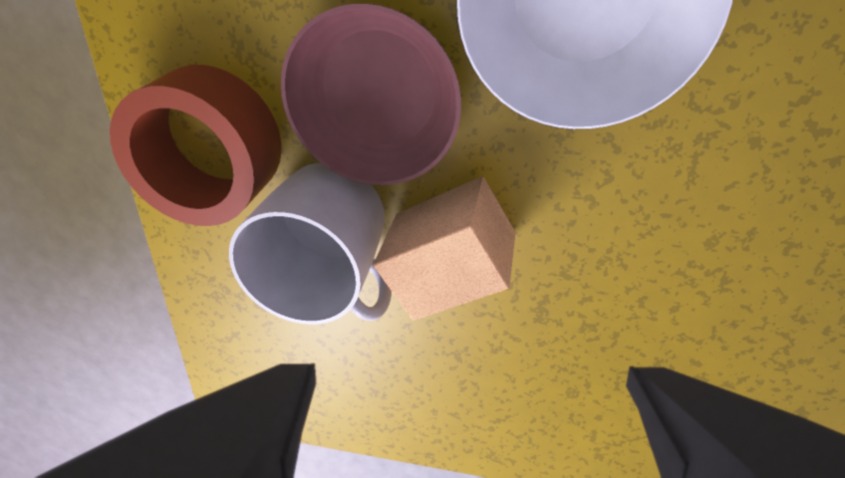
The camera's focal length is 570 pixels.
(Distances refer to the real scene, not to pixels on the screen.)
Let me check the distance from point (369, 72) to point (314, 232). 14.1 cm.
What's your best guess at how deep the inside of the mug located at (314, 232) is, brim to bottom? 7.4 cm.
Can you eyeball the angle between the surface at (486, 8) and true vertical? 44 deg.
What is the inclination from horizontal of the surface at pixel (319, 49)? 43 deg.
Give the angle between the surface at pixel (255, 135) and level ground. 90 deg.
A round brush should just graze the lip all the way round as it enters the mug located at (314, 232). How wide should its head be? 8.6 cm.
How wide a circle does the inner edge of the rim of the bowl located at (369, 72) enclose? 11.2 cm.
